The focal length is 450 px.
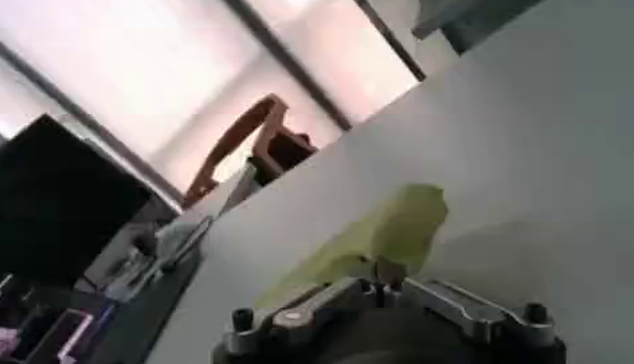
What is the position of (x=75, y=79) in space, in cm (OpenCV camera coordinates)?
(-124.8, -53.2, 244.0)

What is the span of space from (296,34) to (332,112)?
0.382 meters

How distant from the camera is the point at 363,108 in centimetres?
199.0

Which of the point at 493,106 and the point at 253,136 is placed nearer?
the point at 493,106

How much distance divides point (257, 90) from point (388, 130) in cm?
166.9

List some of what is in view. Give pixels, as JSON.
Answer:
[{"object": "green T-shirt", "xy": [386, 233]}]

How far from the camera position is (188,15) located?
199.3 centimetres

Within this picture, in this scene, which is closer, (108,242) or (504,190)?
(504,190)

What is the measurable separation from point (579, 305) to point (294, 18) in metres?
1.785

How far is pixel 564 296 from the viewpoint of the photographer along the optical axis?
0.214m

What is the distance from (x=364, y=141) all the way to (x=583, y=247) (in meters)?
0.389

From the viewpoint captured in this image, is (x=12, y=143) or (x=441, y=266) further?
(x=12, y=143)

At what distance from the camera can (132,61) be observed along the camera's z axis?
7.373 ft

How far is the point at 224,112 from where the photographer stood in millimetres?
2279

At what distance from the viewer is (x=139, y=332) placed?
69.5 centimetres

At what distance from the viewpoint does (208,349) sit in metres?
0.494

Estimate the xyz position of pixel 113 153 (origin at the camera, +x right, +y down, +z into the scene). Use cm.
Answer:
(-118.1, -16.6, 272.9)

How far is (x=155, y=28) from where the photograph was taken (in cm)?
209.5
